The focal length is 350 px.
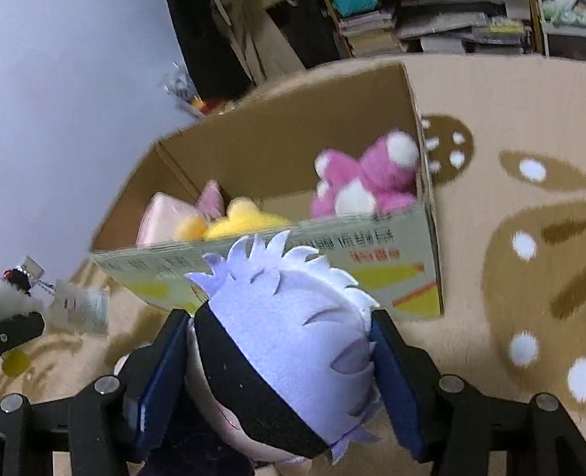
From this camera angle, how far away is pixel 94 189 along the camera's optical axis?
109.3 centimetres

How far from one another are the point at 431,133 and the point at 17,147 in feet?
3.873

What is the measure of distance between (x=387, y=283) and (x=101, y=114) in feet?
3.991

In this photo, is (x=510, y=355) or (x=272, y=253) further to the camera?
(x=510, y=355)

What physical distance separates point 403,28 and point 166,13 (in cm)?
89.6

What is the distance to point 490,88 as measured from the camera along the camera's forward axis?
1.121 ft

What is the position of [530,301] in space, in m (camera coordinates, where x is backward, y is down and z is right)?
(-0.184, 0.042, 0.154)

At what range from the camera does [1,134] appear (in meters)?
0.792

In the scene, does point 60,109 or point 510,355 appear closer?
point 510,355

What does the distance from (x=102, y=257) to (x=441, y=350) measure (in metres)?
0.236

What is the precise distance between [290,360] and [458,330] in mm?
153

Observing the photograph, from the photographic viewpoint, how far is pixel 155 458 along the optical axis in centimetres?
8.9

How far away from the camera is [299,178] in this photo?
32.5cm

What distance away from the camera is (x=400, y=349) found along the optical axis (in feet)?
0.294

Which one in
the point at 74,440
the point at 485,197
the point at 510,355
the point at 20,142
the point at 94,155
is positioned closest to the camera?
the point at 74,440

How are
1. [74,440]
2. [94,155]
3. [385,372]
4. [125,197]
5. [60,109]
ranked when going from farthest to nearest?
1. [94,155]
2. [60,109]
3. [125,197]
4. [385,372]
5. [74,440]

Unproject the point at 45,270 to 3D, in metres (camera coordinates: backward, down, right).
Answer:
(-0.999, 0.124, -0.869)

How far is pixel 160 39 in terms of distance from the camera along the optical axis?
3.659ft

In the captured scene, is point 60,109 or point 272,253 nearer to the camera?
point 272,253

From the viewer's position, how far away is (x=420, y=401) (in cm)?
7.0

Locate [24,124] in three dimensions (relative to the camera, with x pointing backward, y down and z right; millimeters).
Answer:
(-845, -367, -880)

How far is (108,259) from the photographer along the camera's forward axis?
220 millimetres

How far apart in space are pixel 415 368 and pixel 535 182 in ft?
0.795
